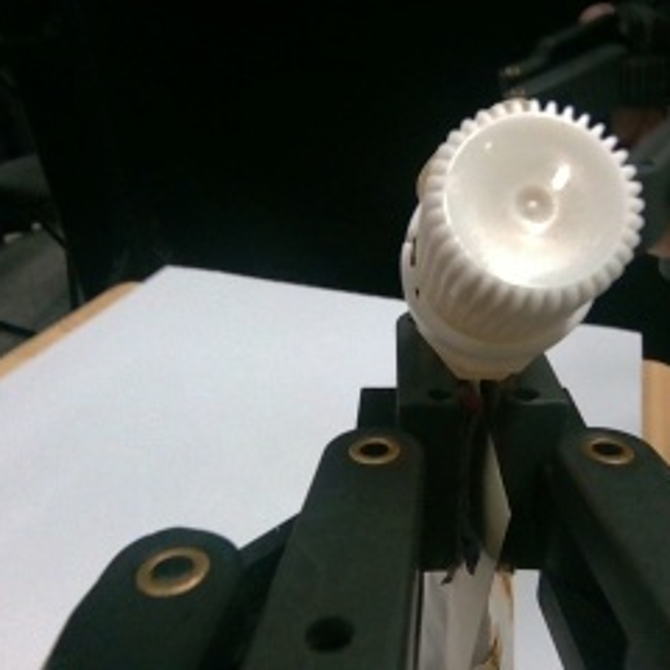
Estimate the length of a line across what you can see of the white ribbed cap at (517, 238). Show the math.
Physical span ≈ 2.4 cm
Edge pixels: (436, 157), (588, 309)
Apparent span = √((588 - 436)² + (309 - 157)²) = 215 px
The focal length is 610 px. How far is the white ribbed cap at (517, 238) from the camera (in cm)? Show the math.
Distance from the camera = focal length · physical span / apparent span = 610 · 2.4 / 215 = 6.8 cm
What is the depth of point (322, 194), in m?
1.33
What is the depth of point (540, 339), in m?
0.07
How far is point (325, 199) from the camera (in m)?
1.33
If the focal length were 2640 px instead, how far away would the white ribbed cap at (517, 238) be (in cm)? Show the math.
Distance from the camera = focal length · physical span / apparent span = 2640 · 2.4 / 215 = 29.5 cm
